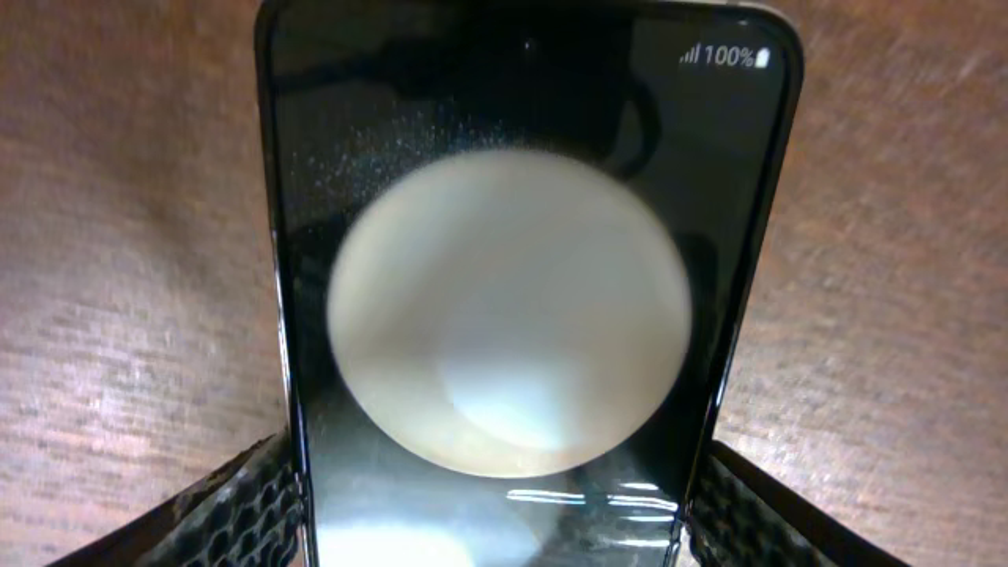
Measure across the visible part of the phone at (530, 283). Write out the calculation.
Actual span ≈ 7.3 cm
Endpoints: (277, 283), (748, 283)
Apparent span = 748 − 277 = 471 px
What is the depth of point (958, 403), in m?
0.093
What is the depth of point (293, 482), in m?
0.089
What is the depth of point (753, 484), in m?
0.076
